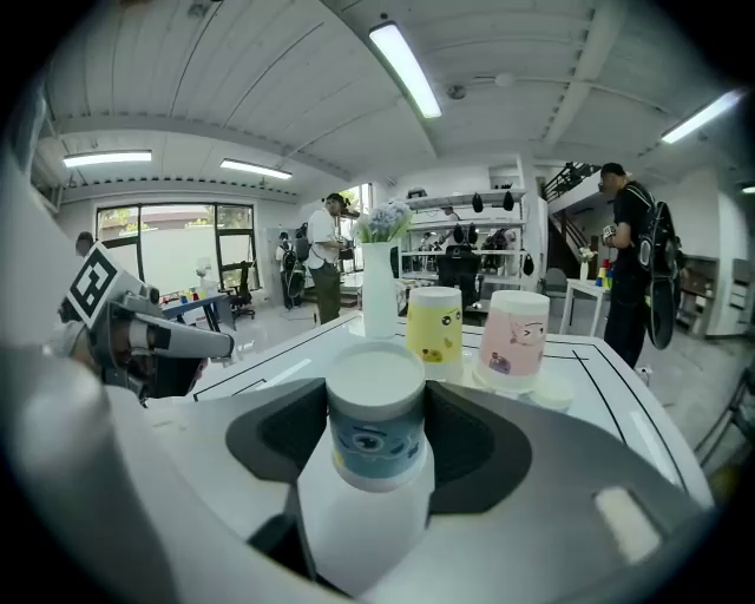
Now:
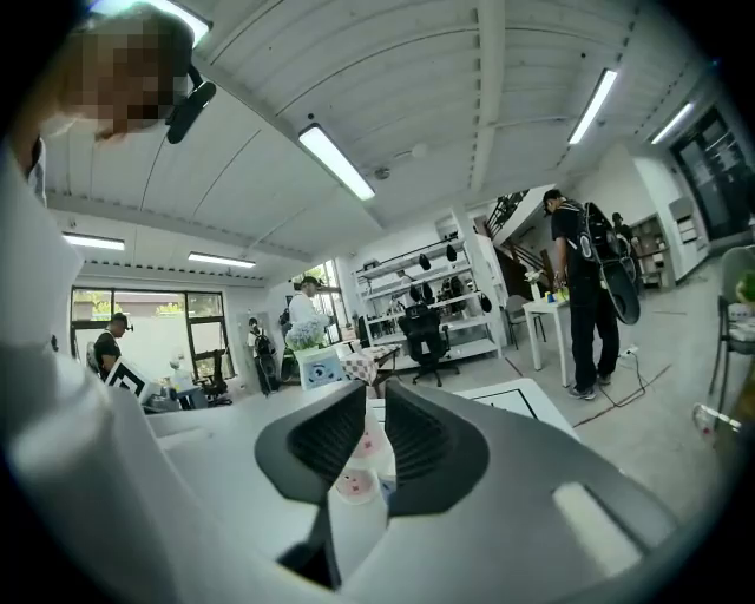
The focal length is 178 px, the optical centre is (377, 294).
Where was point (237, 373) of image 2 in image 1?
[262, 286]
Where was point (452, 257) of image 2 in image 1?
[508, 206]
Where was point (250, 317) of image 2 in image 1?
[281, 232]
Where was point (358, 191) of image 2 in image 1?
[422, 106]
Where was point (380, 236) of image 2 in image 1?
[429, 167]
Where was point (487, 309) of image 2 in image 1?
[528, 272]
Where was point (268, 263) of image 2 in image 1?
[304, 177]
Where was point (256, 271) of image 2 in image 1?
[290, 186]
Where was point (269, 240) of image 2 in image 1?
[309, 150]
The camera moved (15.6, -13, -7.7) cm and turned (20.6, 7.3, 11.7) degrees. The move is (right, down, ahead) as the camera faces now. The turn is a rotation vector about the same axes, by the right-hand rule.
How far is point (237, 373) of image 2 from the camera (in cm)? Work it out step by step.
In image 1: (262, 286)
Lens distortion: too large to triangulate
Estimated depth: about 350.5 cm
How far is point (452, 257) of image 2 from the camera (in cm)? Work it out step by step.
In image 1: (508, 206)
Lens distortion: too large to triangulate
Estimated depth: about 254.4 cm
